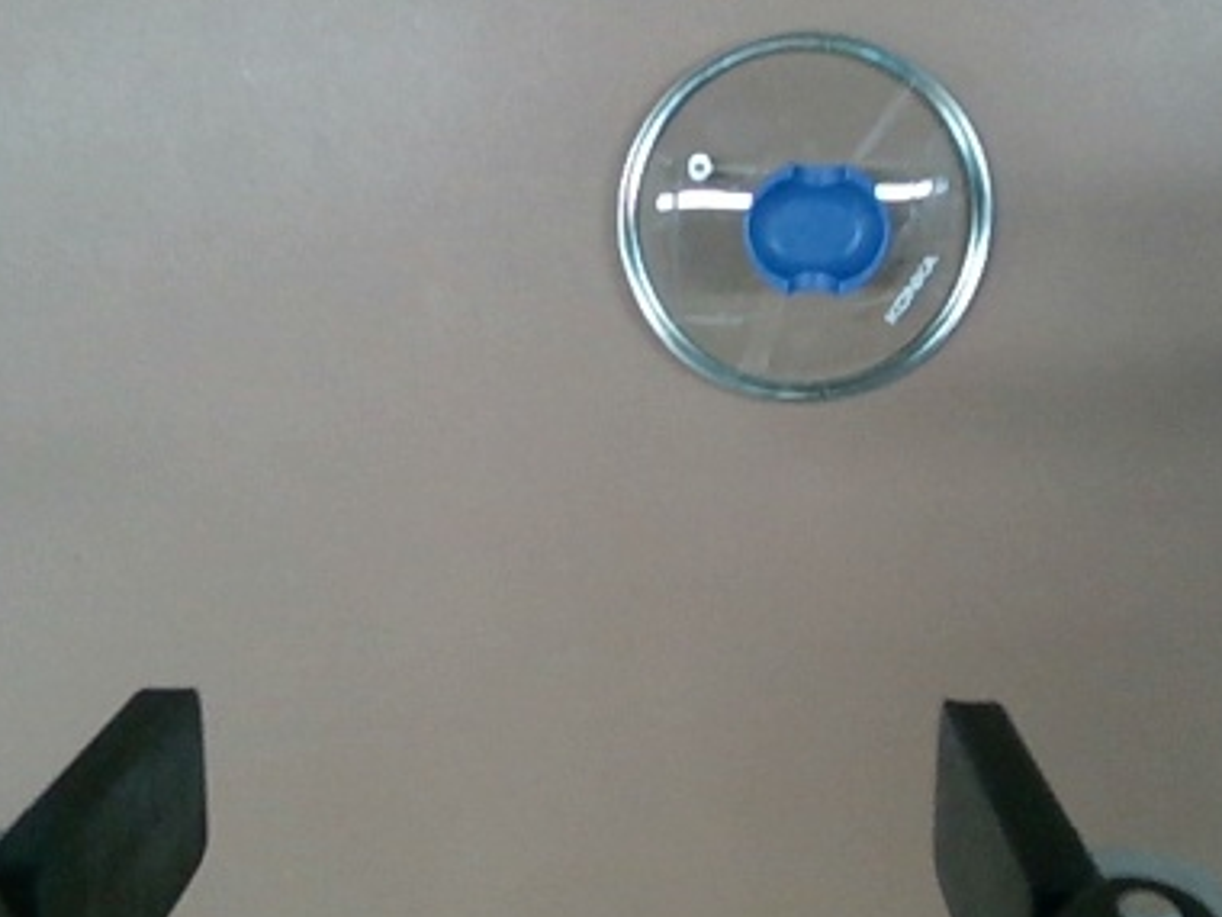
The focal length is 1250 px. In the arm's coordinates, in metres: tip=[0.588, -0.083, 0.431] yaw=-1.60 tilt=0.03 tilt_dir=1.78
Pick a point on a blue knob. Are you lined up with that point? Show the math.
Blue knob: pixel (815, 220)
Going straight down, the gripper lands at: (657, 344)
Gap right in the picture ~ 0.070 m
Gap up in the picture ~ 0.059 m
Picture right, in the arm's axes = (cos(yaw), sin(yaw)) = (cos(-1.60), sin(-1.60)) = (-0.029, -1.000)
Picture up, in the arm's axes = (-sin(yaw), cos(yaw)) = (1.000, -0.029)
Move = gap right * picture right + gap up * picture up = 0.070 * (-0.029, -1.000) + 0.059 * (1.000, -0.029) = (0.057, -0.072) m
Target = tip + move = (0.588, -0.083) + (0.057, -0.072) = (0.645, -0.155) m
Distance to move = sqrt(0.057**2 + (-0.072)**2) = 0.092 m
Lined up (within 0.02 m)? 0.092 >= 0.02, so no
